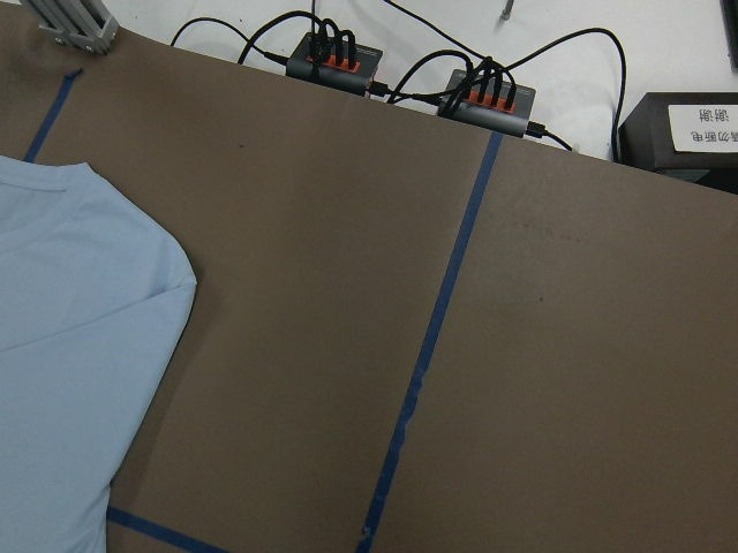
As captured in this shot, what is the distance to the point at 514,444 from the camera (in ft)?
1.350

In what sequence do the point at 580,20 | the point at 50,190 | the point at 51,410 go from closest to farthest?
the point at 51,410
the point at 50,190
the point at 580,20

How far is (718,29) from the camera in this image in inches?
23.75

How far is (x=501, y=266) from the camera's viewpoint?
1.462 ft

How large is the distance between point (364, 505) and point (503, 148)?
319mm

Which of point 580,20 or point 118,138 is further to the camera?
point 580,20

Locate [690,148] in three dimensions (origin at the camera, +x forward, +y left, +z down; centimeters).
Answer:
(49.8, -29.9, -11.9)

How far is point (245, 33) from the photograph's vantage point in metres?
0.632

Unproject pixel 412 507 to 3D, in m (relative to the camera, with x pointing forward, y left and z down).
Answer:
(0.404, -0.032, 0.176)

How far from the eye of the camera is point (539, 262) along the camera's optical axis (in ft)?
1.460

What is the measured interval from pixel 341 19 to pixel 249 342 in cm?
41.2

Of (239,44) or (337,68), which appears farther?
(239,44)

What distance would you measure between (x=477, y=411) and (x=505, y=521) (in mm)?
81

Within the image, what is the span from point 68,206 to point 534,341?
0.422 meters

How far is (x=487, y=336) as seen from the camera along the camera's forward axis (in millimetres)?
432

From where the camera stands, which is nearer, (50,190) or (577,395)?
(577,395)

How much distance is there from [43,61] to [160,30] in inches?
6.27

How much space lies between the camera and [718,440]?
405 mm

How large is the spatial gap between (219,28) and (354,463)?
512 millimetres

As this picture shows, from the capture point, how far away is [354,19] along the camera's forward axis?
0.630m

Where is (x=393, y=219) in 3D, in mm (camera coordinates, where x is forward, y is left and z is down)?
(460, -20, -48)

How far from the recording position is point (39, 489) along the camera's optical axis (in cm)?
41.8

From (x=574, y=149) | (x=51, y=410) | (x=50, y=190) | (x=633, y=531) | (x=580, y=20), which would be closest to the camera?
(x=633, y=531)
